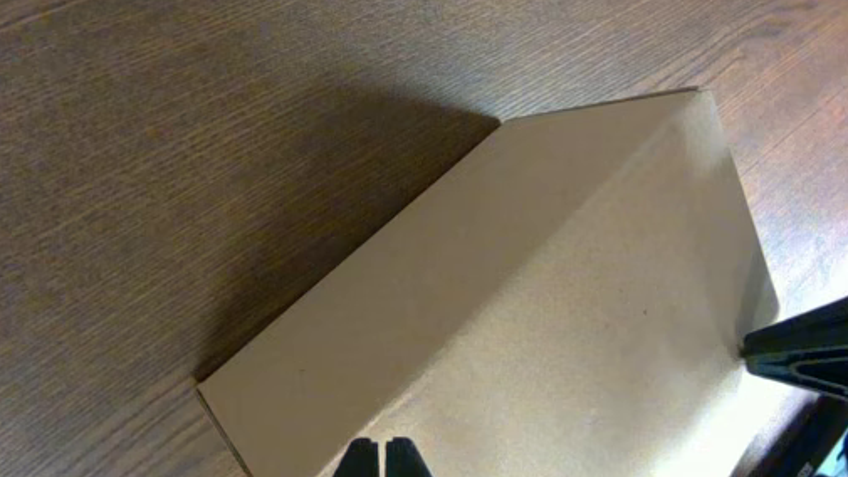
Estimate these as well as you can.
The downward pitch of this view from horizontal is 58 deg.
